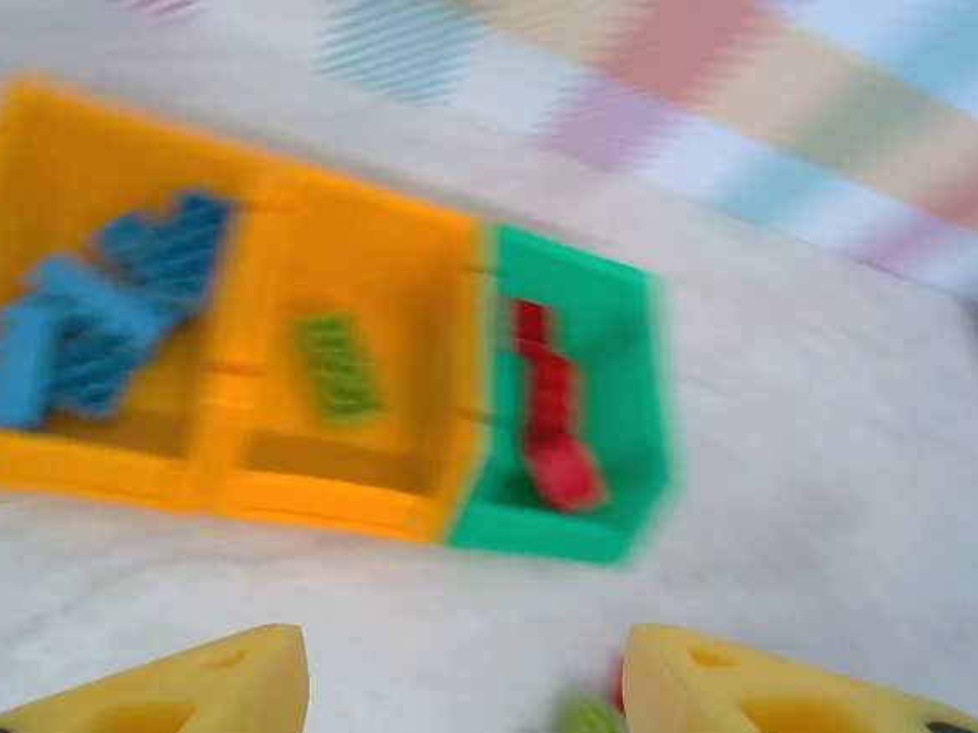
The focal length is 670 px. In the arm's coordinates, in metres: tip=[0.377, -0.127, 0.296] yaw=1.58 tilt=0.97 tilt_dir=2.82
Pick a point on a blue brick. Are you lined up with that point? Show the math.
Blue brick: pixel (17, 380)
Going straight down, the gripper lands at: (223, 704)
Error right in the picture ≈ -0.112 m
Error up in the picture ≈ 0.132 m
Picture right, in the arm's axes = (cos(yaw), sin(yaw)) = (cos(1.58), sin(1.58)) = (-0.009, 1.000)
Picture up, in the arm's axes = (-sin(yaw), cos(yaw)) = (-1.000, -0.009)
Move = error right × picture right + error up × picture up = -0.112 × (-0.009, 1.000) + 0.132 × (-1.000, -0.009) = (-0.131, -0.113) m
New position = tip + move = (0.377, -0.127) + (-0.131, -0.113) = (0.246, -0.240) m
Distance to move = √((-0.131)² + (-0.113)²) = 0.173 m
Lined up (within 0.02 m)? 0.173 ≥ 0.02, so no
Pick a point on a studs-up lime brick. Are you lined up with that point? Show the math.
Studs-up lime brick: pixel (337, 363)
Going straight down, the gripper lands at: (223, 704)
Error right in the picture ≈ 0.035 m
Error up in the picture ≈ 0.178 m
Picture right, in the arm's axes = (cos(yaw), sin(yaw)) = (cos(1.58), sin(1.58)) = (-0.009, 1.000)
Picture up, in the arm's axes = (-sin(yaw), cos(yaw)) = (-1.000, -0.009)
Move = error right × picture right + error up × picture up = 0.035 × (-0.009, 1.000) + 0.178 × (-1.000, -0.009) = (-0.178, 0.033) m
New position = tip + move = (0.377, -0.127) + (-0.178, 0.033) = (0.199, -0.094) m
Distance to move = √((-0.178)² + 0.033²) = 0.181 m
Lined up (within 0.02 m)? 0.181 ≥ 0.02, so no
